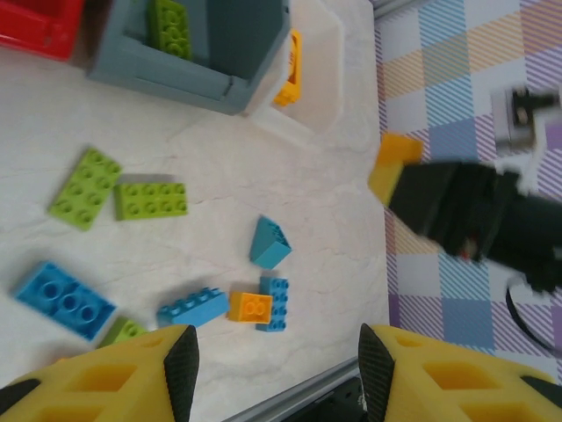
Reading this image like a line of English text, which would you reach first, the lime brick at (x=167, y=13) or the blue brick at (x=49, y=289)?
The blue brick
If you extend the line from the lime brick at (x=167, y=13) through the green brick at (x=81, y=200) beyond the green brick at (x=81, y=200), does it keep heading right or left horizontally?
Left
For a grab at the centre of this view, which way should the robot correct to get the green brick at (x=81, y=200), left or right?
Left
